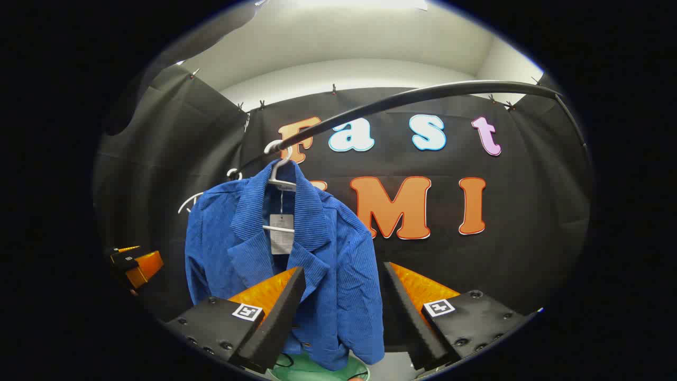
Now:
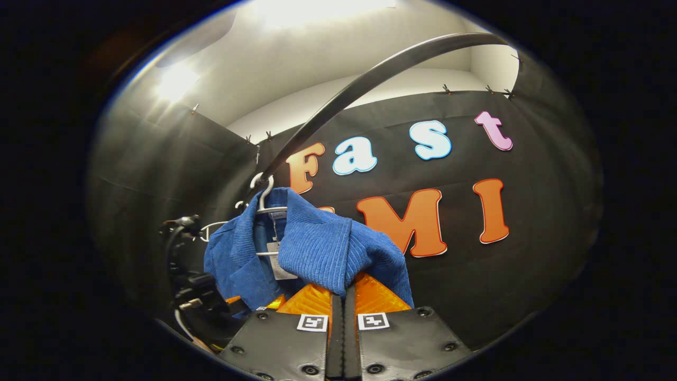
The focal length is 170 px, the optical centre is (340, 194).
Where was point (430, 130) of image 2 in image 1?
[429, 123]
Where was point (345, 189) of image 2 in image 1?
[339, 165]
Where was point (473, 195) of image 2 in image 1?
[458, 189]
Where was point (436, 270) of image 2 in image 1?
[417, 253]
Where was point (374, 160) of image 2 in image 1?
[372, 141]
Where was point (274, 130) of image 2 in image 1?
[268, 100]
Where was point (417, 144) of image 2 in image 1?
[414, 134]
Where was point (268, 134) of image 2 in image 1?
[262, 103]
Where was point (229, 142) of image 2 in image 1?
[221, 107]
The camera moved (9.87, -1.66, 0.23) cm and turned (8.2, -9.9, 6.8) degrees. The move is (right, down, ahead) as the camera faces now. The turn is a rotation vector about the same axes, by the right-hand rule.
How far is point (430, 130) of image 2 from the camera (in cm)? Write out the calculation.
Match in image 1: (429, 123)
Lens distortion: too large to triangulate
Estimated depth ~ 68.5 cm
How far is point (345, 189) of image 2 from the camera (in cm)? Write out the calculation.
Match in image 1: (339, 165)
Lens distortion: small
With the camera's turn undone = (339, 165) rotated by (-8.2, 9.9, -6.8) degrees = (366, 188)
Shift in x = 366 - 345 = 21 px
Pixels from centre = 366 - 340 = 26 px
Depth = (focal length * move right - pixels from centre * move ahead) / shift = (170 * 9.87 - 26 * 0.23) / 21 = (1677.9 - 5.98) / 21 = 1671.92 / 21 = 79.6 cm
